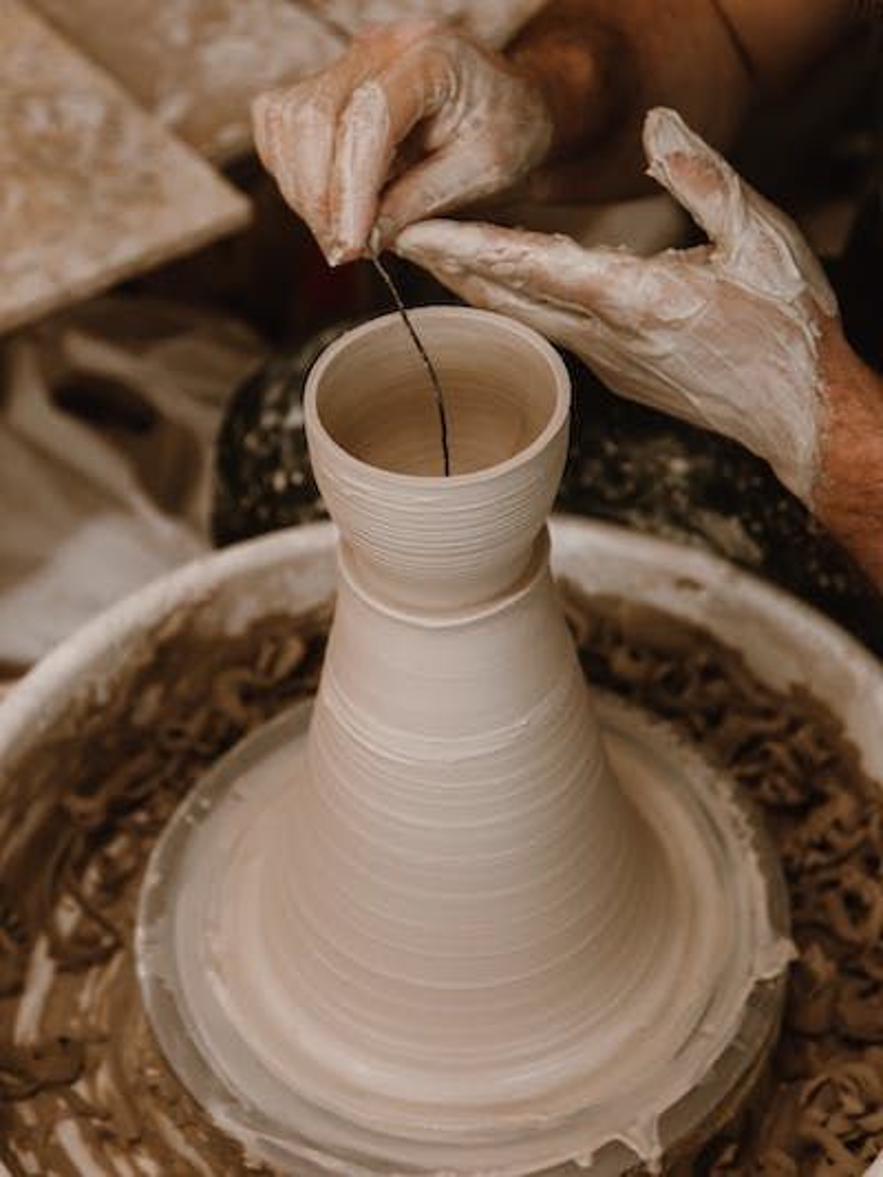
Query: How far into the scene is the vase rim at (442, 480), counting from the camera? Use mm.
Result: I'd estimate 812 millimetres.
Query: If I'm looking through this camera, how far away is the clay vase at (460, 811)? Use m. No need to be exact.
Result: Maybe 0.89 metres.
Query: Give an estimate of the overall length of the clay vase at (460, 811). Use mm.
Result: Maybe 341 millimetres.
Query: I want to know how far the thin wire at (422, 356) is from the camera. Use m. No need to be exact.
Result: About 0.89 metres.
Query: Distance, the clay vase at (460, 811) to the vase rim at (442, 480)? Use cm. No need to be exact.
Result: Approximately 14 centimetres.
